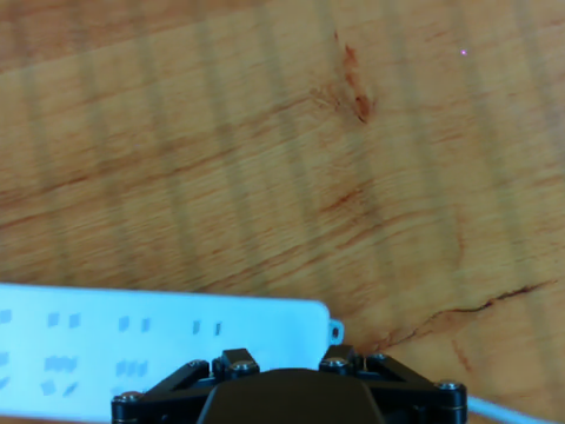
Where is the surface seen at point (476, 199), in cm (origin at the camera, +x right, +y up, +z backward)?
(13.3, 0.8, -36.4)

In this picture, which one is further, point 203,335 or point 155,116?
point 155,116

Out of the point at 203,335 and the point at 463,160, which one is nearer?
the point at 203,335

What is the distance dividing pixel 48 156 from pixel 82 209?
1.83 inches

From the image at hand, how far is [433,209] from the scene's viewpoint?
0.37 meters

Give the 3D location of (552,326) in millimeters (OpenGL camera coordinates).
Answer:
(182, -77, -355)

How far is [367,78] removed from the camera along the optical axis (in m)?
0.38

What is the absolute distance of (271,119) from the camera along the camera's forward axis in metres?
0.38

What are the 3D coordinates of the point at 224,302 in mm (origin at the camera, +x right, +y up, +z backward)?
(-37, -57, -338)

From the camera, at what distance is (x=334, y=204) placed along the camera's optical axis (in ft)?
1.22

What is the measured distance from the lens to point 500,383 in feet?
1.16

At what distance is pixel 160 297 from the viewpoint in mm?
322

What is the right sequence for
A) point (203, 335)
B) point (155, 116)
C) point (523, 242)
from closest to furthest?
point (203, 335) < point (523, 242) < point (155, 116)

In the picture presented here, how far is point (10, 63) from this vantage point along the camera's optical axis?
397 mm

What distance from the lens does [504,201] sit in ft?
1.19

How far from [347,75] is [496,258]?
163mm

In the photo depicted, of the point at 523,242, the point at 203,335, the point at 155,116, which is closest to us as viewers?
the point at 203,335

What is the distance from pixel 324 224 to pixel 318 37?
0.437 ft

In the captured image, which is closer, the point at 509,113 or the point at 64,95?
the point at 509,113

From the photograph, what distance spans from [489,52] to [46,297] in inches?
13.30

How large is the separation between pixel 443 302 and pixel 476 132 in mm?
119

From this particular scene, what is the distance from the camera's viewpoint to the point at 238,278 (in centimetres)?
37.3

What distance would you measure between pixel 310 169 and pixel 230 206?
0.205 ft
